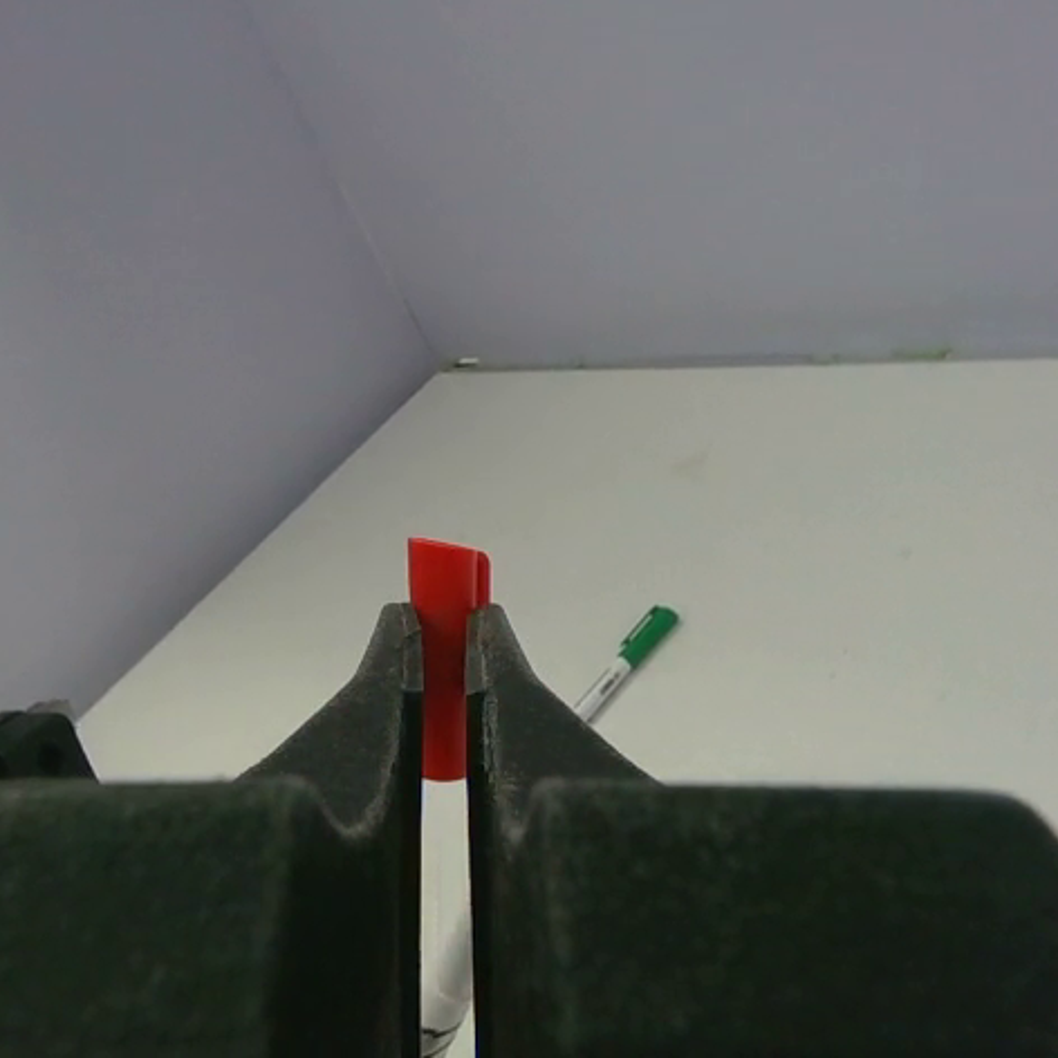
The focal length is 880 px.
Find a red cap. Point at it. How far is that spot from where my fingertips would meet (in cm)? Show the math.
Where the fingertips would meet: at (447, 625), depth: about 15.0 cm
Red cap: at (447, 574), depth: about 14.2 cm
Forward = object depth - fingertip depth = 14.2 - 15.0 = -0.8 cm
Right of the fingertips: about 0.0 cm
Down from the fingertips: about -0.9 cm
Total distance = sqrt(forward^2 + right^2 + down^2) = sqrt((-0.8)^2 + 0.0^2 + (-0.9)^2) = 1.2 cm
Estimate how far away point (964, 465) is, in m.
0.481
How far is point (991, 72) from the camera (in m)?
0.465
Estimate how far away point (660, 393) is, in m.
0.688
